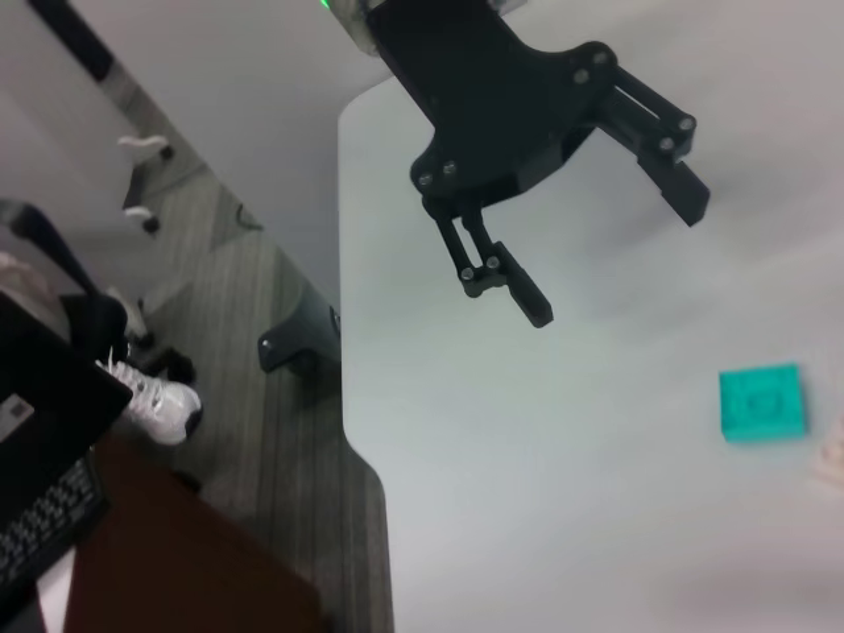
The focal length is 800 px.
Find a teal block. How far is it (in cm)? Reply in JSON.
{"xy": [761, 402], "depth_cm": 33.7}
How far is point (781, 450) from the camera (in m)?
0.329
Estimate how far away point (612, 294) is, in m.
0.423
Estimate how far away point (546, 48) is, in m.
0.602
